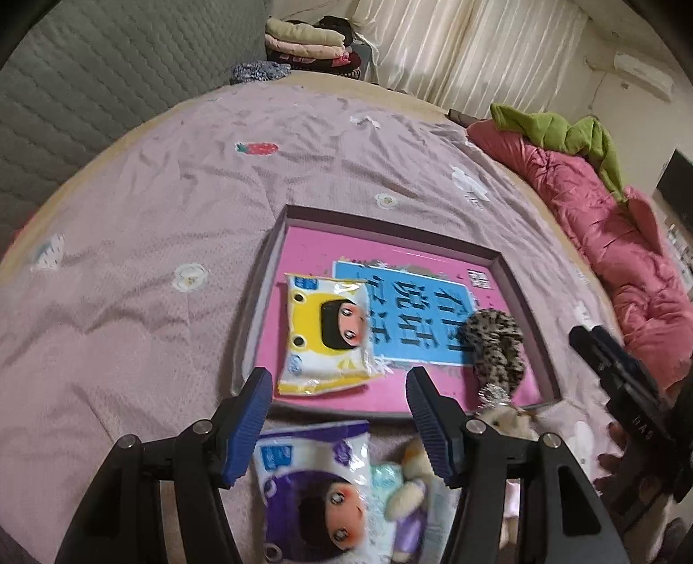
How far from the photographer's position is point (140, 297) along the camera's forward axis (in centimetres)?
19.6

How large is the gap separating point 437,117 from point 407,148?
2.458 feet

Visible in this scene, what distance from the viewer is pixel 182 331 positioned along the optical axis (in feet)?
0.645

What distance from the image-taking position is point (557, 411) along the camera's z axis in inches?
8.77

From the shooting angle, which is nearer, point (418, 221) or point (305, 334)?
point (305, 334)

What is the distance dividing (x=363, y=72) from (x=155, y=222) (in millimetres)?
2556

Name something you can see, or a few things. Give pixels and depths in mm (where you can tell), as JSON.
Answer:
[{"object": "yellow tissue pack", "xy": [324, 335], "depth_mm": 211}, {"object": "lilac sheet", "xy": [142, 265], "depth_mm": 212}, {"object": "green cloth", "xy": [600, 153]}, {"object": "leopard-print scrunchie", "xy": [497, 346], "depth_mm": 218}, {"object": "small plush toy", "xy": [407, 495], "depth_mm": 131}, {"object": "purple tissue pack", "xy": [317, 486], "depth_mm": 124}]

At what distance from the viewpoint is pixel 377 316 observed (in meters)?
0.256

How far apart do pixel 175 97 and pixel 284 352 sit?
845 mm

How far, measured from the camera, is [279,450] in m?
0.140

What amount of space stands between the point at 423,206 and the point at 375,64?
245.7 cm

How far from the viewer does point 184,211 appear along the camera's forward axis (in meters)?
0.277

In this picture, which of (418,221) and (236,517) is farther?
(418,221)

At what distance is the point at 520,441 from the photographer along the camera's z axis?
64 millimetres

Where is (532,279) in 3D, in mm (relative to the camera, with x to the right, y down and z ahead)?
(298, -9, 370)

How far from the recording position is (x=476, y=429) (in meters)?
0.069

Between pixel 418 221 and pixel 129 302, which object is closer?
pixel 129 302

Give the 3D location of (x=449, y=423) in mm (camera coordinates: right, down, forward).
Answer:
(33, 44, 75)
